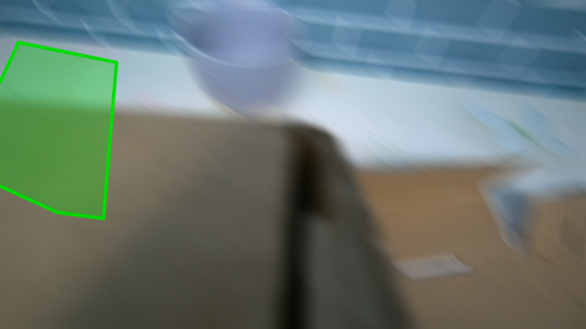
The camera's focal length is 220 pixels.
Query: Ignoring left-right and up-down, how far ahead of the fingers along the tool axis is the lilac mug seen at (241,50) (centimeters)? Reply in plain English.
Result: The fingertips would come level with the lilac mug seen at (241,50) after a forward move of 25.9cm.
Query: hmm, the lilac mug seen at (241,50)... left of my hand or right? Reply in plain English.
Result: The lilac mug seen at (241,50) is positioned to the gripper's left.
